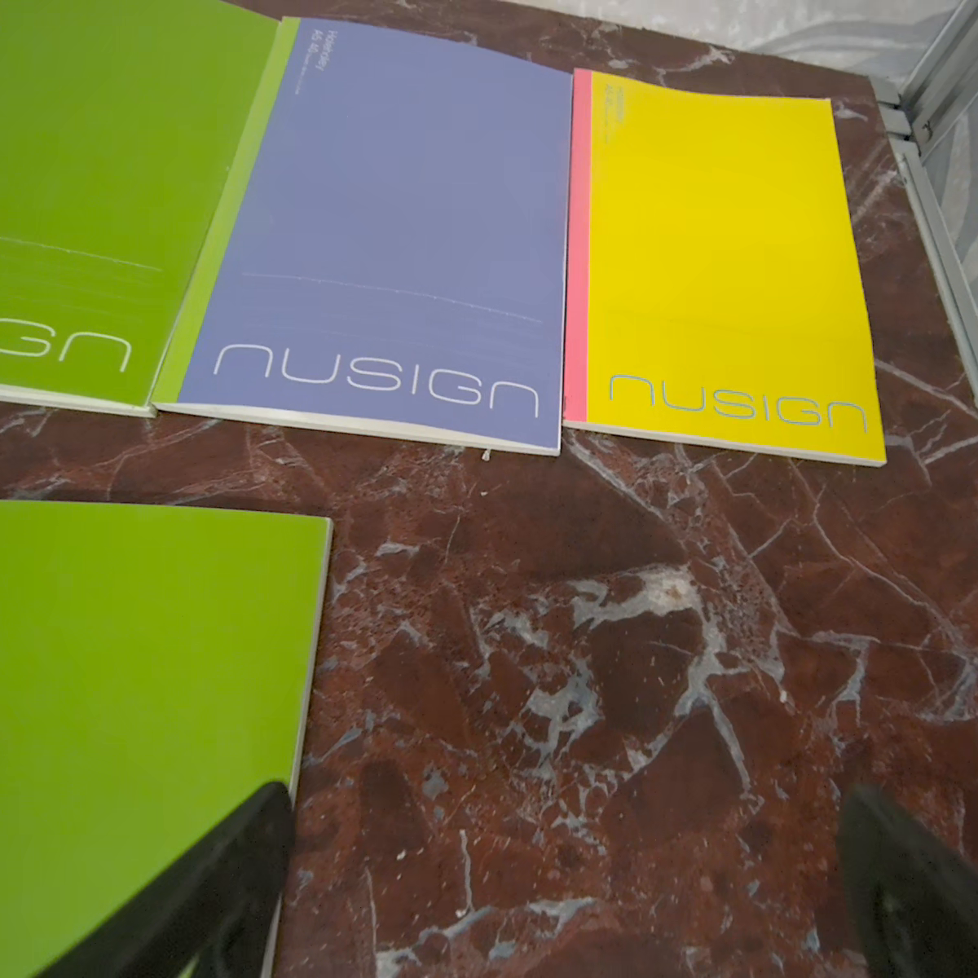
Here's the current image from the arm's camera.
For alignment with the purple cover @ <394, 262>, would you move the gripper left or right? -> I'm going with left.
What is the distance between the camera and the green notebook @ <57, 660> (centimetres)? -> The green notebook @ <57, 660> sits about 16.5 cm away.
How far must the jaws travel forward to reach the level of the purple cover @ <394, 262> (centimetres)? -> Roughly 18.6 cm.
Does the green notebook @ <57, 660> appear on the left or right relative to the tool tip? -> Left, as far as I can tell.
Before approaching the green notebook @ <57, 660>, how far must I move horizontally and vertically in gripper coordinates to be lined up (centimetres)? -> In the gripper frame, pointing the fingers straight at the green notebook @ <57, 660> calls for a shift of 15.4 cm to the left and 2.9 cm down.
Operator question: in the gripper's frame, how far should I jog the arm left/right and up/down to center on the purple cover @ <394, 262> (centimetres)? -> To line the gripper up with the purple cover @ <394, 262> in its own frame, it should move 7.5 cm to the left and 6.4 cm up.
